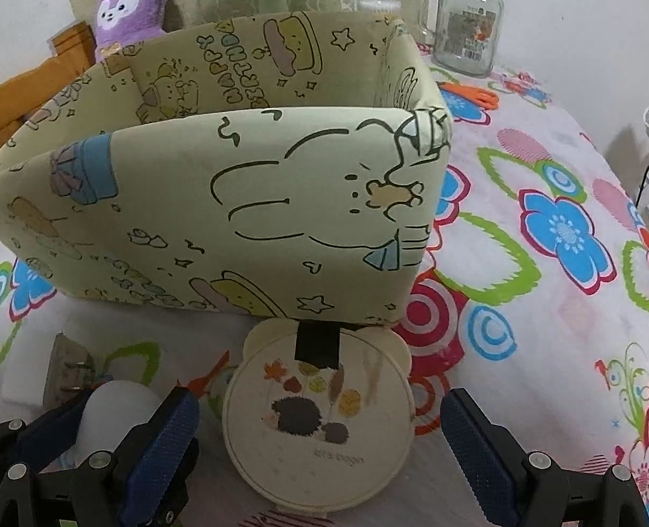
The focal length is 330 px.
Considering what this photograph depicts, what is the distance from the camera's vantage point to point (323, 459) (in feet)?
0.330

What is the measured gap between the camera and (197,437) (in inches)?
4.42

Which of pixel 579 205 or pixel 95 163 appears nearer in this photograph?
pixel 95 163

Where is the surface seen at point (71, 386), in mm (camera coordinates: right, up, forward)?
(-120, -54, 112)

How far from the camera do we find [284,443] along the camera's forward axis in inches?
4.10

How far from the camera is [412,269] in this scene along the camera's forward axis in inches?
3.95

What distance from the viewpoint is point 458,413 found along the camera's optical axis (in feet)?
0.305

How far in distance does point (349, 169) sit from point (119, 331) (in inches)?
5.63

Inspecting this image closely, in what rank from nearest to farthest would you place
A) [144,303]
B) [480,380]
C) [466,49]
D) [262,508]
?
[262,508] → [480,380] → [144,303] → [466,49]

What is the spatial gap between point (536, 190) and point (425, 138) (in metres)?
0.185

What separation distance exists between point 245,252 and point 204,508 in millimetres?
100

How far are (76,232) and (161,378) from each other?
75 millimetres

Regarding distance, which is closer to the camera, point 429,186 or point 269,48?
point 429,186

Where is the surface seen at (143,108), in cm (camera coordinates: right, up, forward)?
(-13.3, 12.1, 19.9)

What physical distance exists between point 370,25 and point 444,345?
179 mm

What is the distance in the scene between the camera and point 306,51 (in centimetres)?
16.9

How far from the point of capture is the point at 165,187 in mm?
76

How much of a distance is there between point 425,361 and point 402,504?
0.060m

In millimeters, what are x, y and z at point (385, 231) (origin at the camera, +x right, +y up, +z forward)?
(16, 9, 86)

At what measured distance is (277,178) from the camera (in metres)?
0.073

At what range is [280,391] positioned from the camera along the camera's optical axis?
0.382 feet

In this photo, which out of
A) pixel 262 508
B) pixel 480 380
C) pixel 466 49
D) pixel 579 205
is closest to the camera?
pixel 262 508
